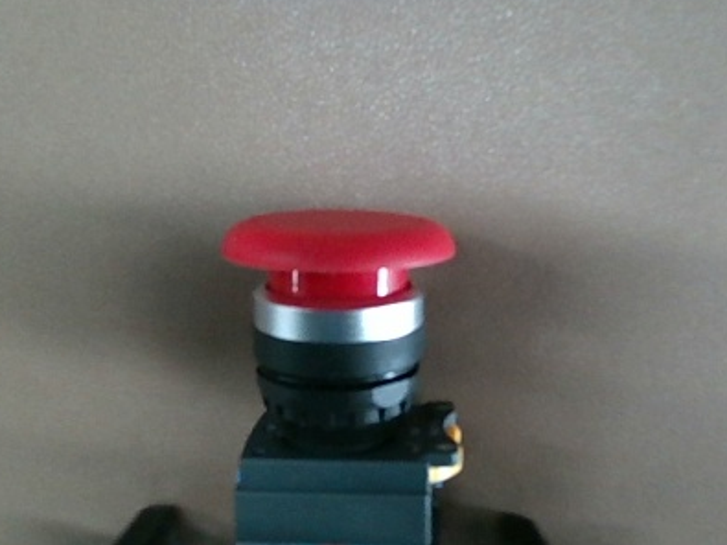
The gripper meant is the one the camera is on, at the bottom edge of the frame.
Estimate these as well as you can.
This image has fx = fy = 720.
(1) What is the current distance between the fingertips and the red button?
Solution: 3.3 in
